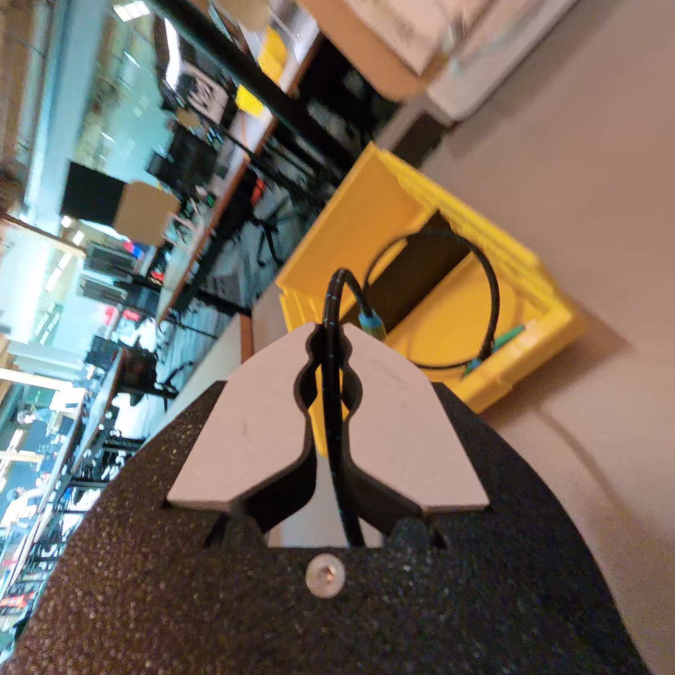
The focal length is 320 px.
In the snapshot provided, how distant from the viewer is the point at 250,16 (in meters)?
1.29

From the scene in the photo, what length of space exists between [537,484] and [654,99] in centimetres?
36.8

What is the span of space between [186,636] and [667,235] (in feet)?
1.10

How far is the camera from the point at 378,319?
205mm

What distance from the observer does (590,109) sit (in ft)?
1.03

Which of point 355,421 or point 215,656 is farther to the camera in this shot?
point 355,421

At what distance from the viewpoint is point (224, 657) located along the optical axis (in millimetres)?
38

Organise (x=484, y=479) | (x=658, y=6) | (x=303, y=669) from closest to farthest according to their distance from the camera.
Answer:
(x=303, y=669), (x=484, y=479), (x=658, y=6)

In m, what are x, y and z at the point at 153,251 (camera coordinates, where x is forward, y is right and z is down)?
(3.626, -2.076, -0.938)

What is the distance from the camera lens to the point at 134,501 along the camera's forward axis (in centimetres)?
6.0

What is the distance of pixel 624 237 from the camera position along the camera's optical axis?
255 mm

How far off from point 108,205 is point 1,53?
211.90 inches

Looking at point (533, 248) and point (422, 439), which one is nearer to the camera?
point (422, 439)

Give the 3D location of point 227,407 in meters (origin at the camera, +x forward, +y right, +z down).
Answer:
(0.083, -0.029, 0.019)

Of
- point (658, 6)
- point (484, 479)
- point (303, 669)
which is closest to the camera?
point (303, 669)

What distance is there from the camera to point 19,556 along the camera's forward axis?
12.499 feet

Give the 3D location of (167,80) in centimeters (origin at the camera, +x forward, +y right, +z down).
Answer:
(128.2, -65.5, -97.9)

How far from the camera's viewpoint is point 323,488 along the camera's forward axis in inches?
15.72

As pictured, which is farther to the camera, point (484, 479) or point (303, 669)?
point (484, 479)

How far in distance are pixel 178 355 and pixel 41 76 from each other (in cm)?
451.2

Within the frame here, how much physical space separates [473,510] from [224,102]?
2.75 m

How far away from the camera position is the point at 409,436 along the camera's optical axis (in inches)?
3.00

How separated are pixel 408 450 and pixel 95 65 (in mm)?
7572
